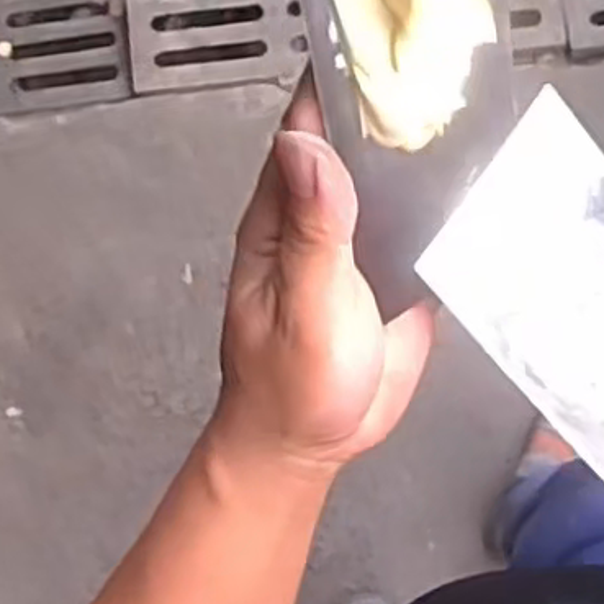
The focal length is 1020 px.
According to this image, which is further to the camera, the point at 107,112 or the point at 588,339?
the point at 107,112

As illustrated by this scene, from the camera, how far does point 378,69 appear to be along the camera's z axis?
0.288m

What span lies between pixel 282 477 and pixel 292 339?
0.055 meters

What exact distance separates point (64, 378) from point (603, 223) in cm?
122.9

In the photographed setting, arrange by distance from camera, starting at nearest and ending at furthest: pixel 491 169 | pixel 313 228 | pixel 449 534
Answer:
pixel 313 228 < pixel 491 169 < pixel 449 534

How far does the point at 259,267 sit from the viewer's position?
0.317 meters

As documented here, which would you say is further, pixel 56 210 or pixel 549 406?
pixel 56 210

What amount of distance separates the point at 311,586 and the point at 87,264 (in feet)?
1.809

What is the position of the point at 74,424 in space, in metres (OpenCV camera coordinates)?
(-0.329, 0.179, 1.497)

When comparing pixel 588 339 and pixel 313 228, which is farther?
pixel 588 339

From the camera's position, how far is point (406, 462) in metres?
1.389

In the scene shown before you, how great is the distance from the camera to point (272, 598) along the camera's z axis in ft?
1.186

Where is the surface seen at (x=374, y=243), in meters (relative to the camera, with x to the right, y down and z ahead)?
(0.022, -0.018, 0.319)

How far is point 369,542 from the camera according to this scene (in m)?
1.385

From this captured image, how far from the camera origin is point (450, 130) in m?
0.323

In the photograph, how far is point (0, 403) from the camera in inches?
58.06

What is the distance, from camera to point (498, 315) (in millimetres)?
347

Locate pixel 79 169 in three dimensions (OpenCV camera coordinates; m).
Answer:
(-0.306, -0.181, 1.466)

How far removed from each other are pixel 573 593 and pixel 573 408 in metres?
0.113

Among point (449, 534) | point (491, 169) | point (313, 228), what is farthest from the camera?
point (449, 534)

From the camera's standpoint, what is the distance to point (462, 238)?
1.121ft

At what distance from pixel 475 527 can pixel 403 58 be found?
1.161m

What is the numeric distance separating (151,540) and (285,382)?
8.7 cm
